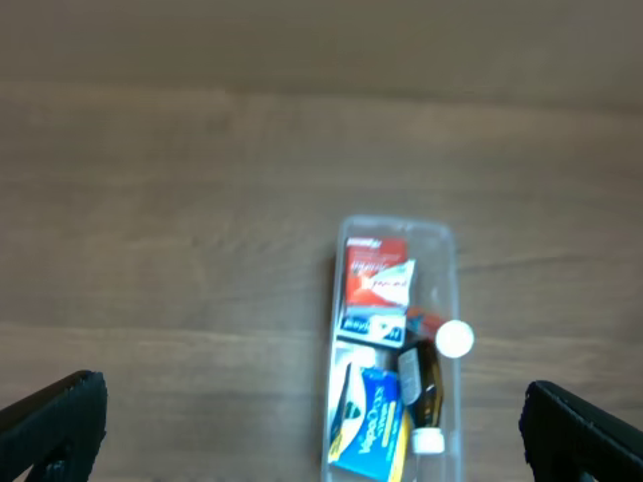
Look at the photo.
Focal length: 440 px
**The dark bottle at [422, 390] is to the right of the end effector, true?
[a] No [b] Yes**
b

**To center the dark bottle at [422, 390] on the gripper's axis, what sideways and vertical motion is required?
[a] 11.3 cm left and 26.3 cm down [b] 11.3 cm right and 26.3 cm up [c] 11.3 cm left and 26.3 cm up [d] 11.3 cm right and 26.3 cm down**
d

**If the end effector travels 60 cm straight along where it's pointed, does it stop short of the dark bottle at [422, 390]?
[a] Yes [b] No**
b

